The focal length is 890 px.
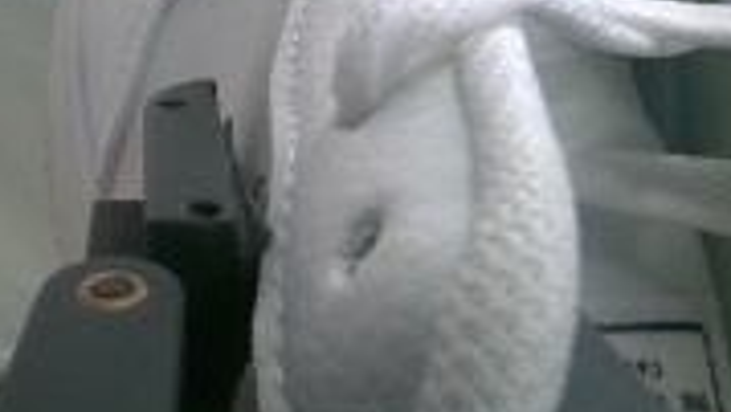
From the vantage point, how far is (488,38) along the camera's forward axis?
81mm

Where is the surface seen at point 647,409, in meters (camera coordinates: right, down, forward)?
(0.020, 0.015, 0.069)

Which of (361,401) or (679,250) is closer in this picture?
(361,401)

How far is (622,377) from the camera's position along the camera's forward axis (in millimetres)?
71

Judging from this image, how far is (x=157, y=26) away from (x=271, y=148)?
3.8 centimetres

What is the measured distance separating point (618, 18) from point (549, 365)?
0.043m

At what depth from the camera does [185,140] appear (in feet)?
0.309

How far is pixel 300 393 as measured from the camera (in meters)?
0.073

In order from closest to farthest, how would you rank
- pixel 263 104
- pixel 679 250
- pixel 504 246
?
pixel 504 246, pixel 263 104, pixel 679 250

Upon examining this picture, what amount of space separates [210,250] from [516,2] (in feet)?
0.121

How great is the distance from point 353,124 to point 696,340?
6.1 centimetres

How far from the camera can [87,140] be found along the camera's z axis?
132 mm

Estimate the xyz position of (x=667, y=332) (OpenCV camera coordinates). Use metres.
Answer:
(0.036, 0.015, 0.119)

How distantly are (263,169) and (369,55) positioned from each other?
21 mm

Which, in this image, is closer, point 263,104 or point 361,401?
point 361,401

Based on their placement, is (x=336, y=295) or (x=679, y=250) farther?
(x=679, y=250)

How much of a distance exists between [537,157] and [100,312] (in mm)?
37

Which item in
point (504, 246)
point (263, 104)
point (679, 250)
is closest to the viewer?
point (504, 246)

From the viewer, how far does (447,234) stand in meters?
0.069

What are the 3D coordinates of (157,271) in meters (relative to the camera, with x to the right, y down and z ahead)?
(-0.018, 0.006, 0.076)

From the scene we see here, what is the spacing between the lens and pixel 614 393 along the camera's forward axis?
70 millimetres

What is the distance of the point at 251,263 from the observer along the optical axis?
8.8cm

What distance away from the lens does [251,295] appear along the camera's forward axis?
87 millimetres
